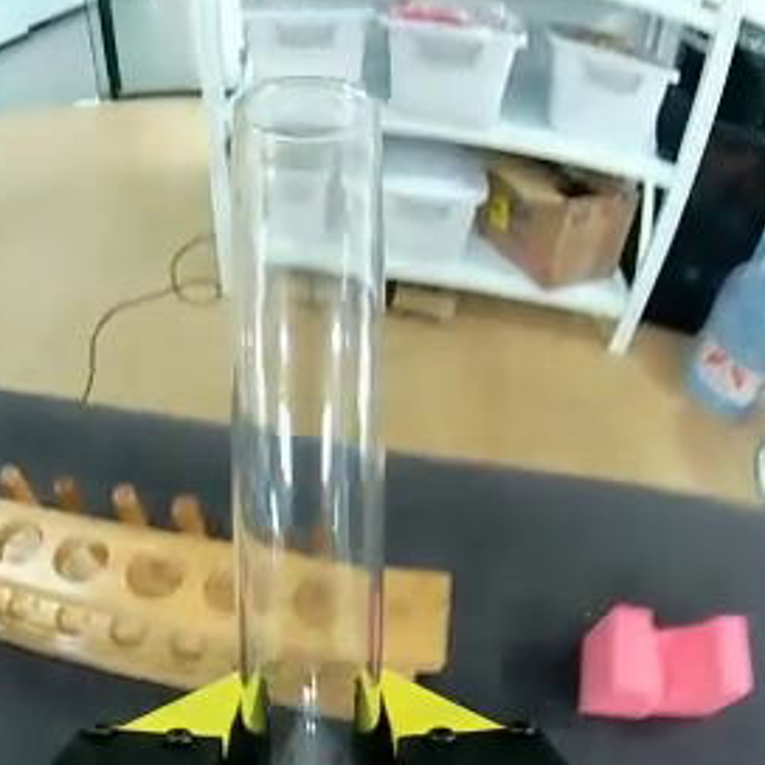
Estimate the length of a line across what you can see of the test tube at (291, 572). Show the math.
True size ≈ 2.4 cm
Edges: (237, 572), (381, 572)
Apparent size = 381 - 237 = 144 px
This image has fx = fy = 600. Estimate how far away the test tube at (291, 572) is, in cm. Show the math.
Distance from the camera = focal length * true size / apparent size = 600 * 2.4 / 144 = 10.0 cm
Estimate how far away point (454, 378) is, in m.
1.486
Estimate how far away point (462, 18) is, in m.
0.919
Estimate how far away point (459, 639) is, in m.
0.282
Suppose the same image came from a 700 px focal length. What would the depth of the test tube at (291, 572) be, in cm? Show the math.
Distance from the camera = focal length * true size / apparent size = 700 * 2.4 / 144 = 11.7 cm
